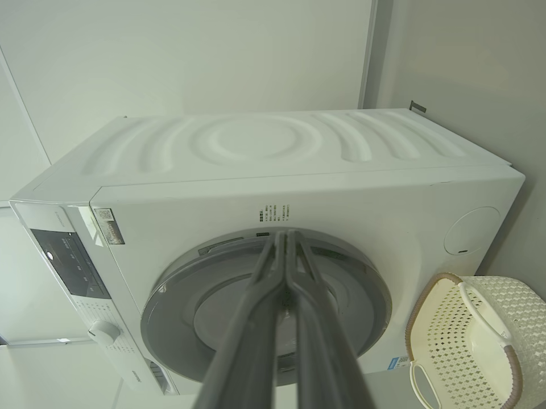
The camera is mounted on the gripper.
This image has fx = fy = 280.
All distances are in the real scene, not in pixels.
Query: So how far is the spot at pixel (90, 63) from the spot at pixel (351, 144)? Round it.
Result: 82 cm
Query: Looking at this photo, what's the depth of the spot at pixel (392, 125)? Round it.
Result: 57 cm
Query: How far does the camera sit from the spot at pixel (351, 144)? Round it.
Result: 50 cm
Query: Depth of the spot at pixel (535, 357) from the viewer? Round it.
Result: 35 cm
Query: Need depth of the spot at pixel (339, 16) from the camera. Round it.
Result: 82 cm
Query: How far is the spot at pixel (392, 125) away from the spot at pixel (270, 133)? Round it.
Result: 26 cm
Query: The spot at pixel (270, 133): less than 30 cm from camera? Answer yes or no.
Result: no
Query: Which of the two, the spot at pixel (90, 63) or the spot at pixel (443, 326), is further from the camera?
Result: the spot at pixel (90, 63)
